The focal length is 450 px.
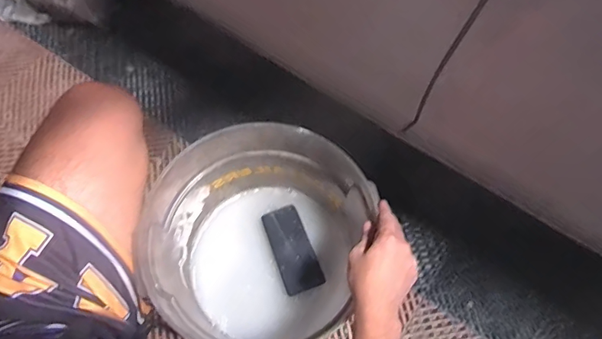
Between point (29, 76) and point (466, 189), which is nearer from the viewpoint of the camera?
point (466, 189)

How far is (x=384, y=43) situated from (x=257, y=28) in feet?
0.702

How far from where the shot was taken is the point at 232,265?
2.454 ft

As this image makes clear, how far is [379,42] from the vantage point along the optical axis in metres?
0.689

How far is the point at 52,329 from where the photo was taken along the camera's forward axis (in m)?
0.495

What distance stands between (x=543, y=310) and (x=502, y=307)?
7.7 cm

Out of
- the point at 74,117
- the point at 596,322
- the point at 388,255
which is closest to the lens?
the point at 388,255

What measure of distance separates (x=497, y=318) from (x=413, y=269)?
37.9 centimetres

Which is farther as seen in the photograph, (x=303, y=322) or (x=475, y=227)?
(x=475, y=227)

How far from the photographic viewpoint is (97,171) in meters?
0.590

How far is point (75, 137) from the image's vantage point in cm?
58.9

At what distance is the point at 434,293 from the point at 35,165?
68.8 centimetres

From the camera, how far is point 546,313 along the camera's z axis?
2.701ft

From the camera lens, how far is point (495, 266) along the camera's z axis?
0.846 metres

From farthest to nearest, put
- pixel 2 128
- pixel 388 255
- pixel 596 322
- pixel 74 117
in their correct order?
pixel 2 128, pixel 596 322, pixel 74 117, pixel 388 255

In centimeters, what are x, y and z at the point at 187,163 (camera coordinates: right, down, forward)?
(-16.0, -0.8, 63.8)

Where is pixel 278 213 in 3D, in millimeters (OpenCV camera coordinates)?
(-39, 75, 763)

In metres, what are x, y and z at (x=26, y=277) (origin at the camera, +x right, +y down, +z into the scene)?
(-0.314, 0.123, 0.516)

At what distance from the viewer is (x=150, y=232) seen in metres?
0.595

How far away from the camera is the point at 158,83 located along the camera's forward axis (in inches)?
40.63

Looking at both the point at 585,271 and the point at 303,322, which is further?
the point at 585,271

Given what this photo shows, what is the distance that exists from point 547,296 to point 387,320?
49.4 centimetres

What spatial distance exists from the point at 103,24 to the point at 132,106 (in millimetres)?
501
